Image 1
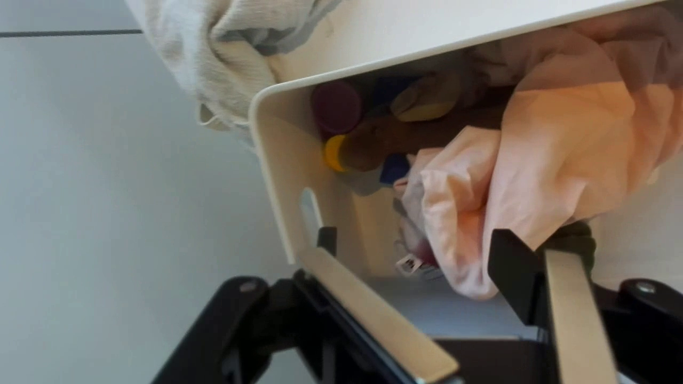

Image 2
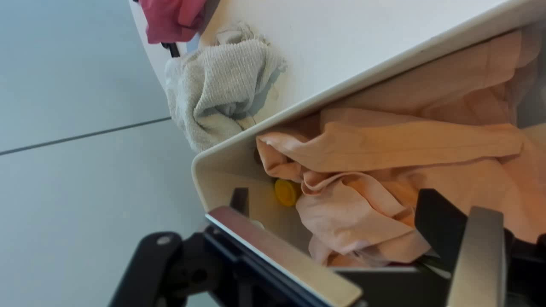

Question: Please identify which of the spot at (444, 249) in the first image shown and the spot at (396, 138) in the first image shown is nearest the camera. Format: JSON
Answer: {"estimate": "spot at (444, 249) in the first image shown"}

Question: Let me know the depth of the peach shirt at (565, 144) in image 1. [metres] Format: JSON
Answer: {"estimate_m": 0.288}

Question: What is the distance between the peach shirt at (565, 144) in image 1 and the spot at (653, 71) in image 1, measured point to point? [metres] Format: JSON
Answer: {"estimate_m": 0.100}

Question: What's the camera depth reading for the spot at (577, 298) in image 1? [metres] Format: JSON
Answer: {"estimate_m": 0.102}

